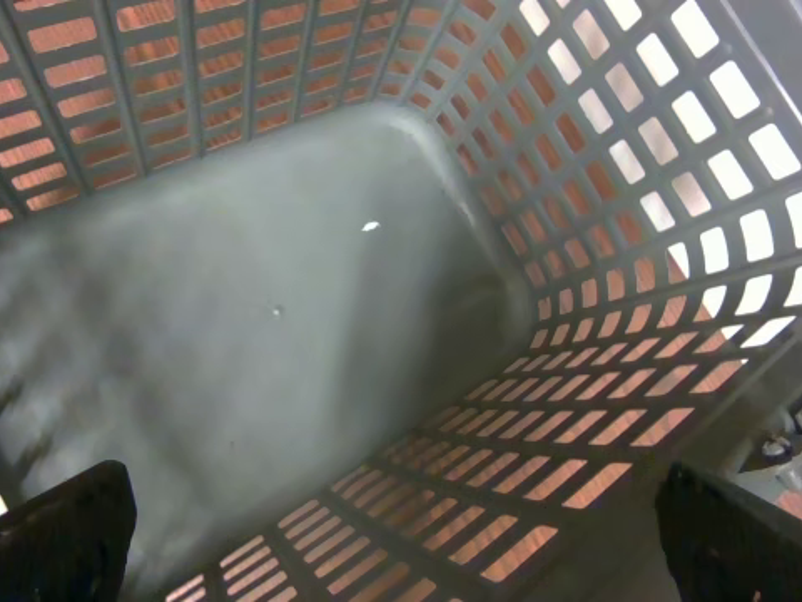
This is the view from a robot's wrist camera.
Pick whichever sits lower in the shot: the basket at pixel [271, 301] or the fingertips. In the shot, the fingertips appear lower than the basket at pixel [271, 301].
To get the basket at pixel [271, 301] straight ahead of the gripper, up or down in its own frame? Shift down.
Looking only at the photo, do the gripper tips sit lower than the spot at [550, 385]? Yes.
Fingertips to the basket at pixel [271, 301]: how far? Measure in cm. The gap is 27.2 cm.
